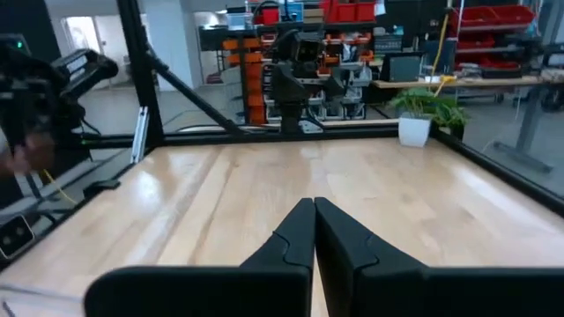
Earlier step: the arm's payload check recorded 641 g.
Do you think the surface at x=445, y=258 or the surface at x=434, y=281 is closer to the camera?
The surface at x=434, y=281
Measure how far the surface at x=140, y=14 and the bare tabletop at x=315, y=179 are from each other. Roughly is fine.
55 cm
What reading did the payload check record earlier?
The payload check recorded 641 g.
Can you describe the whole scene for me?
A light wooden table with a mostly empty surface fills the middle of the view, with a dark gripper in the foreground. Black frame bars and robotic equipment stand around the table. Behind it is a workshop-like room with shelves and red and orange bins.
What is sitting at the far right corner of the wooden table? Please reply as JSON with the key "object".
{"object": "potted plant"}
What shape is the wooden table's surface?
Flat and rectangular
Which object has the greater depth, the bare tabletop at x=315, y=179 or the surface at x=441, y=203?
The bare tabletop at x=315, y=179
